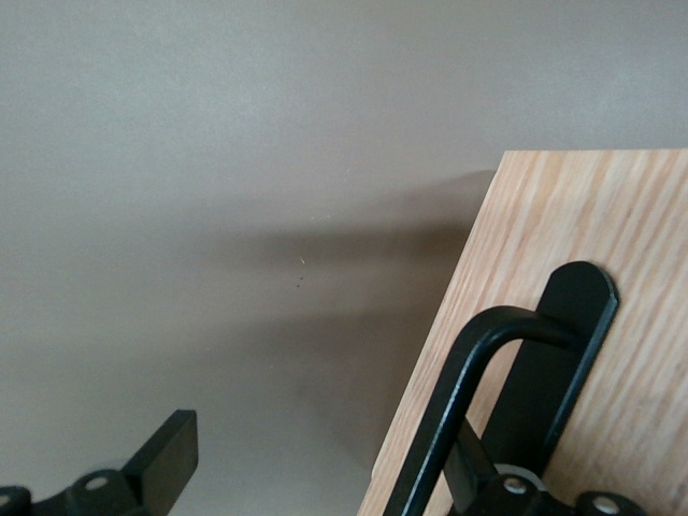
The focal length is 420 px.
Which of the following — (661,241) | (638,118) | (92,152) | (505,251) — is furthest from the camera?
(638,118)

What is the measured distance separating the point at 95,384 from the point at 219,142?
239 mm

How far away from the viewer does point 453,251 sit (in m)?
0.396

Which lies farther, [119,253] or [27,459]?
[27,459]

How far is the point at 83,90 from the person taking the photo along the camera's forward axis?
307 millimetres

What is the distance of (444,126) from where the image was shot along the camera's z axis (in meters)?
0.364

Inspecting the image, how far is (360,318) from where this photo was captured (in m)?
0.396

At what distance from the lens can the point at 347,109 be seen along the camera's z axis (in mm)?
345

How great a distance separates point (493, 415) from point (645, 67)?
395 mm

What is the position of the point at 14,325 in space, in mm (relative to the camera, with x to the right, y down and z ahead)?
(-273, 50, 340)

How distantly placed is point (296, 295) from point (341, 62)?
20.0cm

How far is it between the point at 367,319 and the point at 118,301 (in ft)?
0.717

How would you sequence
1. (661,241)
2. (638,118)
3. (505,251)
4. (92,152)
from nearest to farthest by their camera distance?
(661,241) < (505,251) < (92,152) < (638,118)

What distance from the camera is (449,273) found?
40.1cm

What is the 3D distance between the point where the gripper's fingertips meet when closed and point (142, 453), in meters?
0.065

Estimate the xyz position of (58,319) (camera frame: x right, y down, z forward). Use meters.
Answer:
(-0.241, 0.047, 0.346)

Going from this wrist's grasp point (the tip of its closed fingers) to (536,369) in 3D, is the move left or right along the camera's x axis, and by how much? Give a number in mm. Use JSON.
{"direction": "right", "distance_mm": 80}

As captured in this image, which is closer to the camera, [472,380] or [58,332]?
[472,380]

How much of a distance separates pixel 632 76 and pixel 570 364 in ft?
1.230

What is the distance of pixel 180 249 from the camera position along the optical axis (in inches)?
13.77

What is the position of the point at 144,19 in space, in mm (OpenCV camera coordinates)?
(-148, -178, 303)

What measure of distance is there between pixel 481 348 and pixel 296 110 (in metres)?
0.272

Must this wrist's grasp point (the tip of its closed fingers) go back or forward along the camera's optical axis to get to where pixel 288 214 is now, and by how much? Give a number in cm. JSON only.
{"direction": "forward", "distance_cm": 19.5}

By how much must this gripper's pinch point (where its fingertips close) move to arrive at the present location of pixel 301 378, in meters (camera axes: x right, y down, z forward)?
(-0.032, 0.058, 0.238)

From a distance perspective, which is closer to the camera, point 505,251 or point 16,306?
point 505,251

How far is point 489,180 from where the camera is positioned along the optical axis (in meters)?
0.384

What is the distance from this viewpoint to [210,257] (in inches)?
14.01
